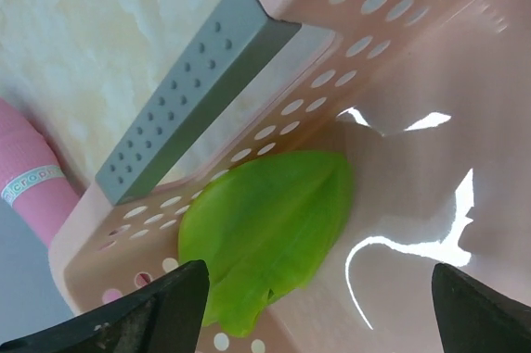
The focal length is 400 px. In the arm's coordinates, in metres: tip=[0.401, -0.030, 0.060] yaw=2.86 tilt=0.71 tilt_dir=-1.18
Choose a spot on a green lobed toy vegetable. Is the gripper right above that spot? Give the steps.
Green lobed toy vegetable: at (265, 220)
Where the gripper would land: (357, 240)
Gap right in the image ≈ -0.019 m
Gap up in the image ≈ 0.019 m
Image right, in the arm's axes = (cos(yaw), sin(yaw)) = (cos(2.86), sin(2.86)) = (-0.961, 0.278)
Image up, in the arm's axes = (-sin(yaw), cos(yaw)) = (-0.278, -0.961)
Move = gap right × image right + gap up × image up = -0.019 × (-0.961, 0.278) + 0.019 × (-0.278, -0.961) = (0.013, -0.024) m
Target = tip + move = (0.401, -0.030) + (0.013, -0.024) = (0.414, -0.054) m
Distance to move = √(0.013² + (-0.024)²) = 0.027 m
Lined up (within 0.02 m)? 0.027 ≥ 0.02, so no
